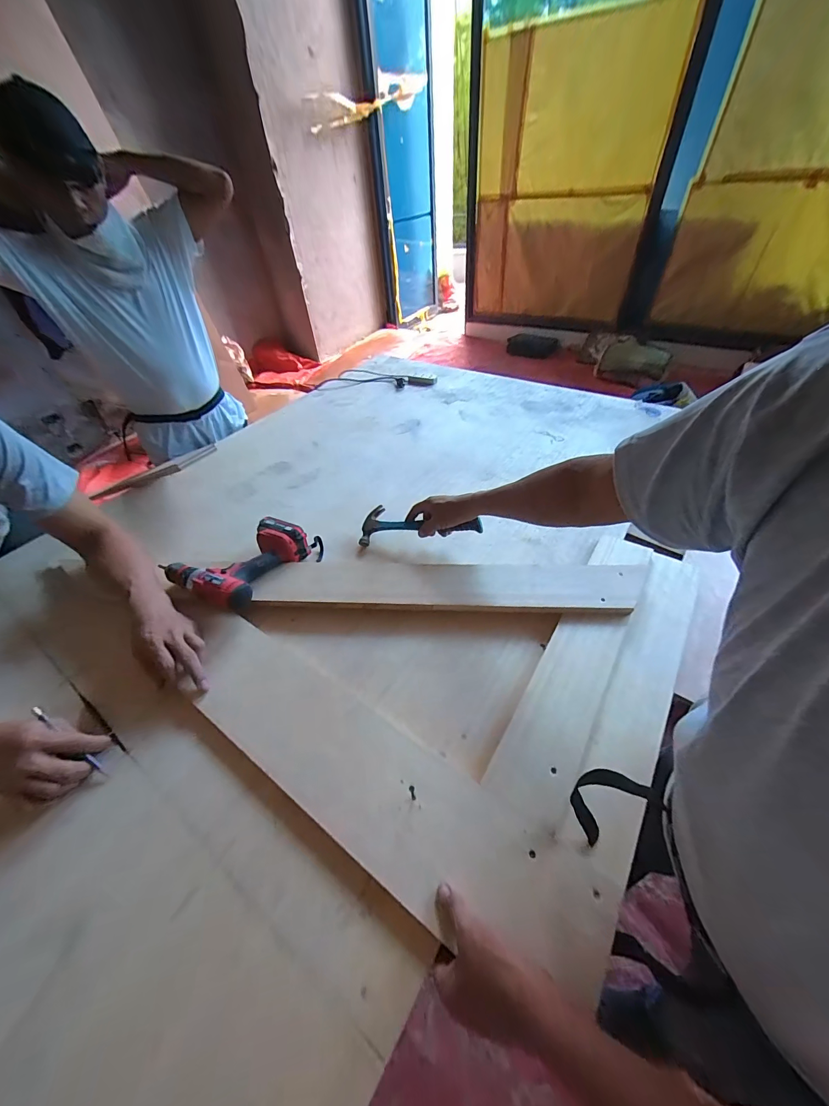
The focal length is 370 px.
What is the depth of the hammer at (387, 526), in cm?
80.2
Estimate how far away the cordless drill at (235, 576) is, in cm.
77.1
